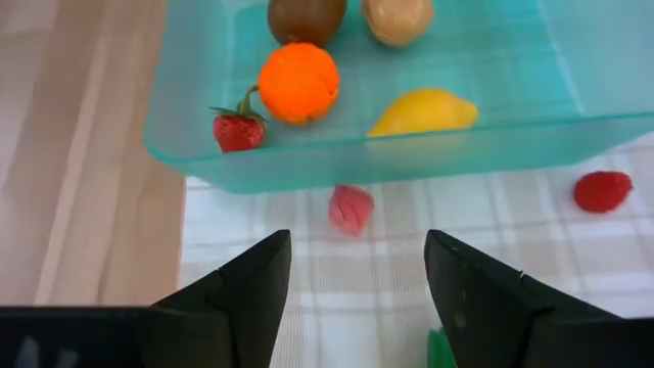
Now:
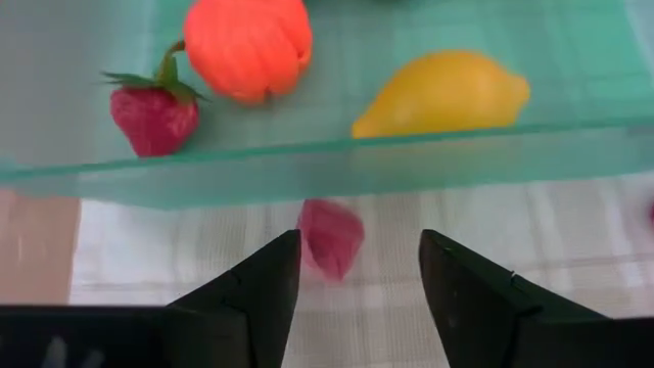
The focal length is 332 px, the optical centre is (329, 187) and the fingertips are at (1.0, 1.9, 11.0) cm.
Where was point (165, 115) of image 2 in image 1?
[247, 131]
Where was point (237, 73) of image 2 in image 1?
[290, 105]
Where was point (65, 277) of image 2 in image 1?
[178, 240]
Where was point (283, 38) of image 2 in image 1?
[319, 83]
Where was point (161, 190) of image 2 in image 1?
[240, 177]
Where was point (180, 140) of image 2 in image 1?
[254, 148]
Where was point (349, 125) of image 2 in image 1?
[364, 134]
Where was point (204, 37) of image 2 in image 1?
[271, 83]
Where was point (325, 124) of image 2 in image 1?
[348, 136]
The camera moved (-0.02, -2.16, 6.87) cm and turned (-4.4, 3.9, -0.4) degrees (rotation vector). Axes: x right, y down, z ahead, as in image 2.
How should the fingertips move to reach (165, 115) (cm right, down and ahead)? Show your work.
Same point in image 1: (247, 131)
Lens distortion: small
Without the rotation = (247, 131) rotated by (4.4, -3.9, 0.4) degrees = (221, 102)
Shift in x = 221 - 165 = 56 px
Pixels from centre = 221 - 329 = -108 px
Depth = (focal length * move right - pixels from centre * move ahead) / shift = (332 * (-0.02) - (-108) * 6.87) / 56 = (-6.64 - (-741.96)) / 56 = 735.32 / 56 = 13.1 cm
Right of the camera = (x - centre x) * depth / focal length = (165 - 329) * 13.1 / 332 = -6.5 cm
Down from the camera = (y - centre y) * depth / focal length = (115 - 187) * 13.1 / 332 = -2.8 cm
Offset = (right, down, depth) - fingertips = (-6.5, -2.8, 13.1) - (1.0, 1.9, 11.0) = (-7.5, -4.7, 2.1) cm
Between the fingers? no
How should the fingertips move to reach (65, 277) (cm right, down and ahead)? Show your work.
Same point in image 1: (178, 240)
Lens distortion: small
Without the rotation = (178, 240) rotated by (4.4, -3.9, 0.4) degrees = (151, 214)
Shift in x = 151 - 65 = 86 px
Pixels from centre = 151 - 329 = -178 px
Depth = (focal length * move right - pixels from centre * move ahead) / shift = (332 * (-0.02) - (-178) * 6.87) / 86 = (-6.64 - (-1222.86)) / 86 = 1216.22 / 86 = 14.1 cm
Right of the camera ≈ -11.4 cm
Down from the camera ≈ 3.9 cm
Offset = (right, down, depth) - fingertips = (-11.4, 3.9, 14.1) - (1.0, 1.9, 11.0) = (-12.4, 2.0, 3.1) cm
Between the fingers? no
